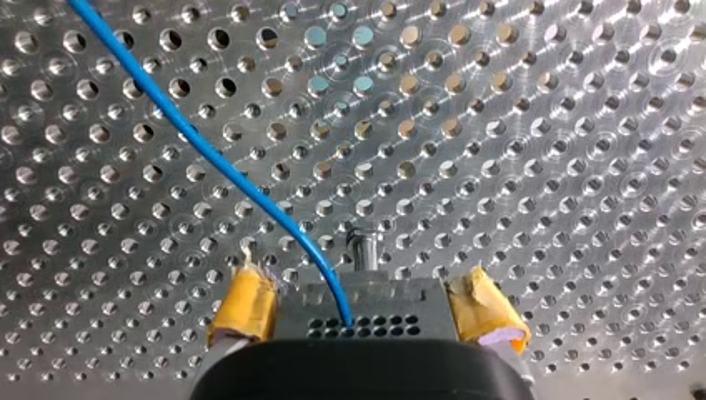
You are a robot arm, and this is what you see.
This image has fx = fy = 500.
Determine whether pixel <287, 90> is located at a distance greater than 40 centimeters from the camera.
no
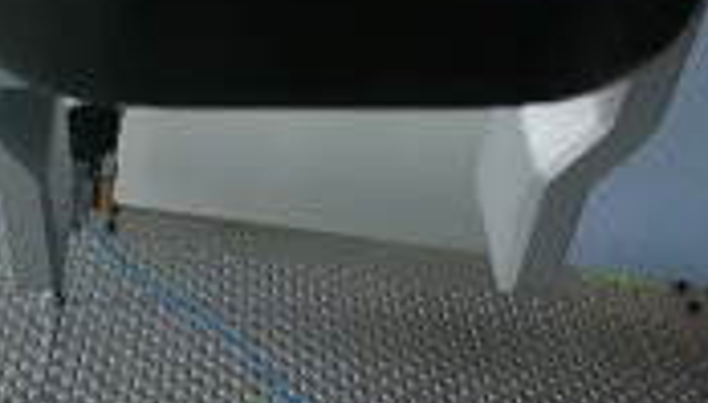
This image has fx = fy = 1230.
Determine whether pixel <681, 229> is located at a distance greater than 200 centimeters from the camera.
no
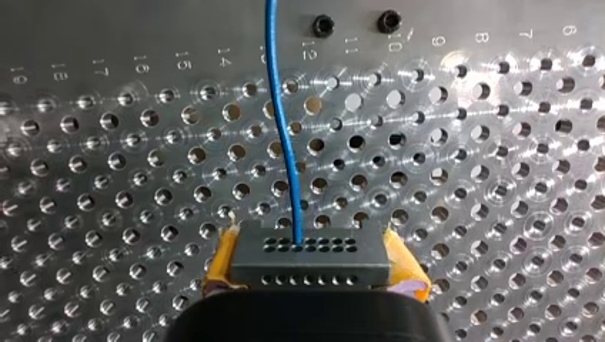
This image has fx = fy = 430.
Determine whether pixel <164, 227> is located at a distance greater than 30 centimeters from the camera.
no
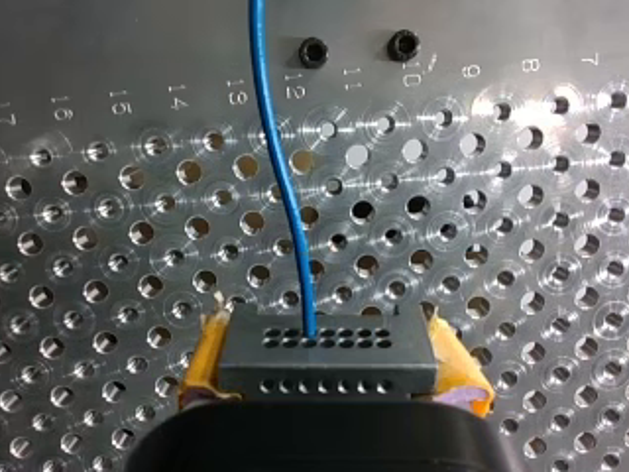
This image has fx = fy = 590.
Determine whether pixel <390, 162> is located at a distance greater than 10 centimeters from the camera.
yes
